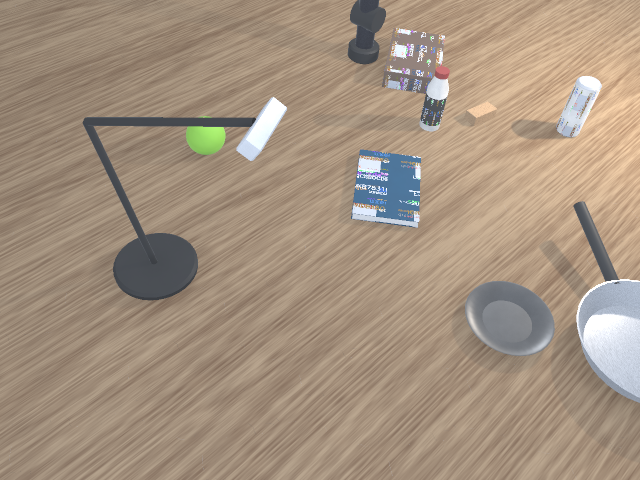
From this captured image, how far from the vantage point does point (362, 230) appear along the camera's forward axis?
1.155 meters

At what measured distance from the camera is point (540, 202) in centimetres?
123.4

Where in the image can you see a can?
[578,106]

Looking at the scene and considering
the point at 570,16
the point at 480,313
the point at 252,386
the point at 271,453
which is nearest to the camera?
the point at 271,453

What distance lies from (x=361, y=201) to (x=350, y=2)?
0.816 m

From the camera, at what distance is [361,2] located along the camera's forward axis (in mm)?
1425

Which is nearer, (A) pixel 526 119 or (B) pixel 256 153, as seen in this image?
(B) pixel 256 153

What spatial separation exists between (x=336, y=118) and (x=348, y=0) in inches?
21.63

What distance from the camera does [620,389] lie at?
929 mm

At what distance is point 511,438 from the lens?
0.899m

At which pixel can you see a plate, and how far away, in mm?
(509, 318), 1036 mm

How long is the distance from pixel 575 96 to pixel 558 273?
436 mm

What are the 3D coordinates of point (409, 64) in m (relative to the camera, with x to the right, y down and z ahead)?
(0.216, -0.424, 1.455)

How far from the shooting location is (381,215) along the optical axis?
1161 mm

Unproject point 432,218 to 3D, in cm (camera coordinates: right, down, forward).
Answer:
(22.2, -4.2, 118.7)

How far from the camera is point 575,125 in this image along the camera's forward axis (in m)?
1.350

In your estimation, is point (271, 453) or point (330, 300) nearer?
point (271, 453)

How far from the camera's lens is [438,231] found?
3.821ft

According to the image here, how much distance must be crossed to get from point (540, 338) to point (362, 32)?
863mm
